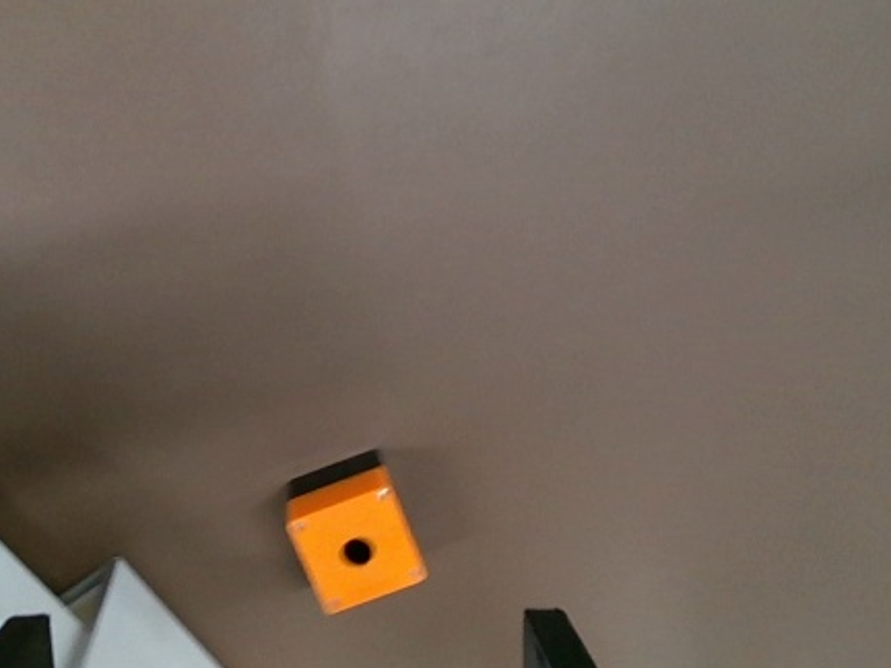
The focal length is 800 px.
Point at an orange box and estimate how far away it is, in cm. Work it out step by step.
Position in the image: (347, 524)
Endpoints: (325, 469), (375, 596)
Apparent size = sqrt((375 - 325)^2 + (596 - 469)^2) = 136 px
Real size: about 9.6 cm
Depth = focal length * real size / apparent size = 800 * 9.6 / 136 = 56.5 cm
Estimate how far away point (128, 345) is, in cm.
55.9
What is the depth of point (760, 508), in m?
0.623
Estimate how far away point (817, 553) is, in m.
0.637
